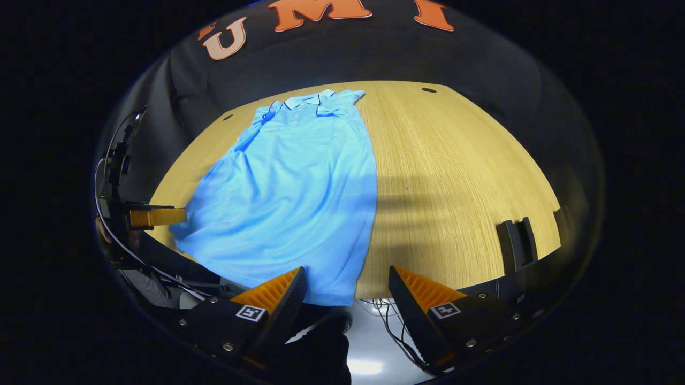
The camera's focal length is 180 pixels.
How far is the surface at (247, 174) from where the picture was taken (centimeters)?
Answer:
Roughly 24.0 centimeters from the viewpoint.
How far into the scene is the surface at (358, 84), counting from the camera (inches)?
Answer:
20.1 inches or so.
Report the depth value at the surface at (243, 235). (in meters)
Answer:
I'd estimate 0.179 meters.
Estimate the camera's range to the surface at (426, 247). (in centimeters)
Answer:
It's about 15.5 centimeters away.
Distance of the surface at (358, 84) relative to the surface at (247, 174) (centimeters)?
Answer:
About 55.6 centimeters apart.
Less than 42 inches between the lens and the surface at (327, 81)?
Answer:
Yes.
